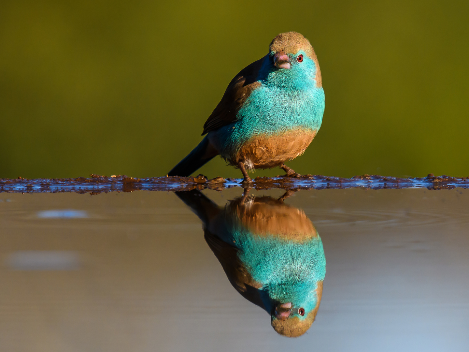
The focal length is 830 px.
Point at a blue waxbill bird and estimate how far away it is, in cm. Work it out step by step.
Location: (265, 112)
Edge pixels: (187, 175), (315, 54)
Apparent size = √((315 - 187)² + (175 - 54)²) = 176 px
Physical size ≈ 6.8 cm
Distance = focal length · physical size / apparent size = 830 · 6.8 / 176 = 32.1 cm
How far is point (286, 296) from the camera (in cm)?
18.7
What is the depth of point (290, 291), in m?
0.189
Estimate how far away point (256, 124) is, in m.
0.315
